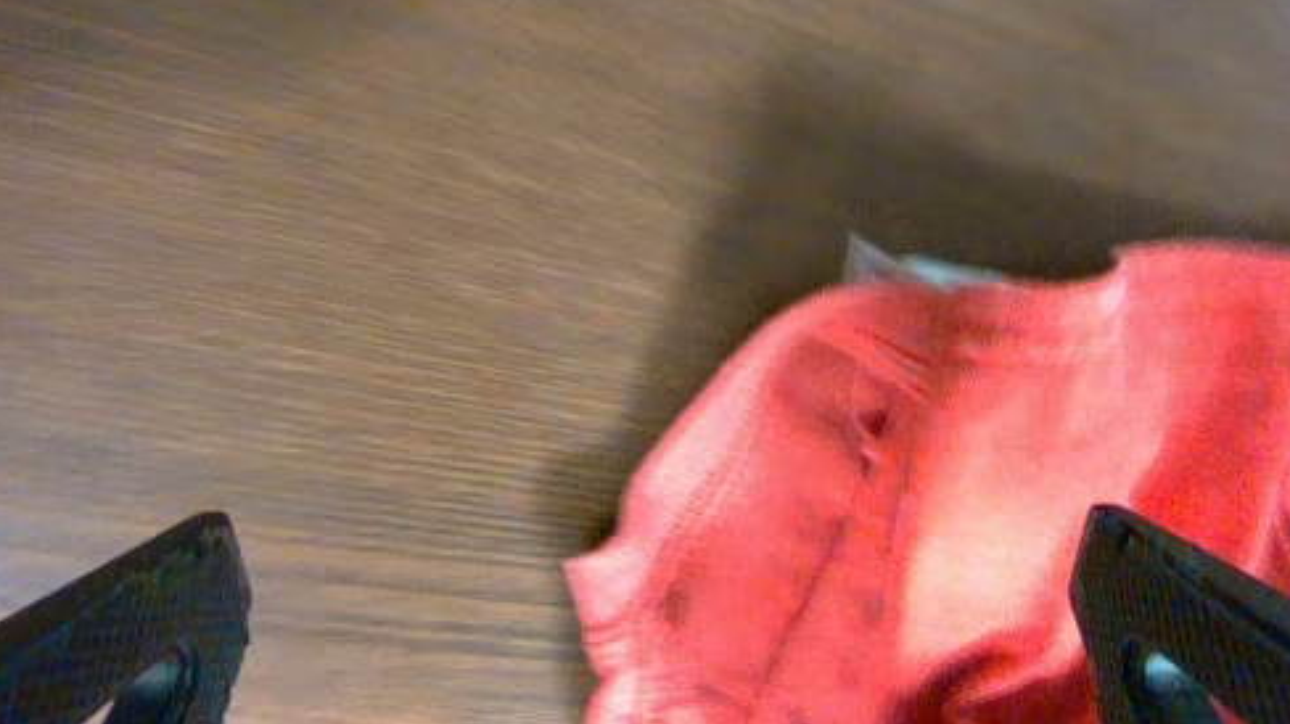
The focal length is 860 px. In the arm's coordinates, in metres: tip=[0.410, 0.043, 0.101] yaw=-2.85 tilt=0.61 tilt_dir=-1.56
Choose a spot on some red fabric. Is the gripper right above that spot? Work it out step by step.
Red fabric: pixel (826, 582)
Spot straight below the gripper: (572, 454)
Offset right in the image ≈ 0.059 m
Offset up in the image ≈ -0.029 m
Image right, in the arm's axes = (cos(yaw), sin(yaw)) = (cos(-2.85), sin(-2.85)) = (-0.958, -0.287)
Image up, in the arm's axes = (-sin(yaw), cos(yaw)) = (0.287, -0.958)
Move = offset right * image right + offset up * image up = 0.059 * (-0.958, -0.287) + (-0.029) * (0.287, -0.958) = (-0.065, 0.011) m
Target = tip + move = (0.410, 0.043) + (-0.065, 0.011) = (0.345, 0.054) m
Length of the move = sqrt((-0.065)^2 + 0.011^2) = 0.066 m
Lined up (within 0.02 m)? 0.066 >= 0.02, so no
